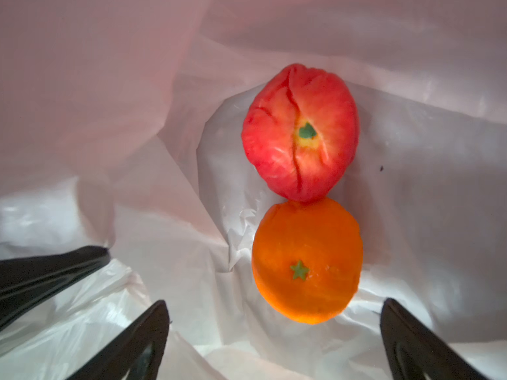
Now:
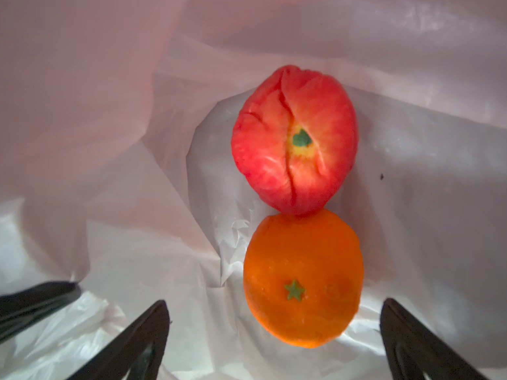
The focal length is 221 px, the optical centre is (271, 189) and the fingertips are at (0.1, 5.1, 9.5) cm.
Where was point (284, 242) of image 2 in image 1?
[290, 226]
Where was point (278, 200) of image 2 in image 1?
[285, 188]
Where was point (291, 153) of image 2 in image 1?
[297, 144]
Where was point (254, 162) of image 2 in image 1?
[263, 152]
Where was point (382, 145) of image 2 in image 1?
[382, 138]
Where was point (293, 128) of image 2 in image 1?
[299, 121]
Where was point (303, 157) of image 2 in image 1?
[309, 148]
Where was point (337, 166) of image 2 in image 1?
[340, 157]
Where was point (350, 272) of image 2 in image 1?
[350, 254]
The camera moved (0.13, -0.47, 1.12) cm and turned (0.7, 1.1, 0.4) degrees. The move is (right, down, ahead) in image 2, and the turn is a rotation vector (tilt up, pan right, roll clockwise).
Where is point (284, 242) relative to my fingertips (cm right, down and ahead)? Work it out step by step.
Same point in image 1: (290, 226)
Lens distortion: small, but non-square pixels can throw off triangulation
Estimated depth ≈ 11.6 cm
Right of the camera ≈ 0.6 cm
Down from the camera ≈ 2.6 cm
From the fingertips = (right, down, depth) − fingertips = (0.6, 2.6, 11.6) − (0.1, 5.1, 9.5) = (0.5, -2.5, 2.1) cm
Between the fingers? no
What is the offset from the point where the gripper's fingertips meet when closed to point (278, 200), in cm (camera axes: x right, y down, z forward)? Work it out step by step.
Same point in image 1: (285, 188)
Lens distortion: small
Without the rotation = (285, 188) rotated by (-0.7, -1.1, -0.4) degrees = (281, 191)
Shift in y = 191 − 200 = -9 px, too small to triangulate
Estimated depth ≈ 11.6 cm
Right of the camera = (x − centre x) × depth / focal length = (278 − 271) × 11.6 / 221 = 0.4 cm
Down from the camera = (y − centre y) × depth / focal length = (200 − 189) × 11.6 / 221 = 0.6 cm
From the fingertips = (right, down, depth) − fingertips = (0.4, 0.6, 11.6) − (0.1, 5.1, 9.5) = (0.3, -4.5, 2.1) cm
Between the fingers? no
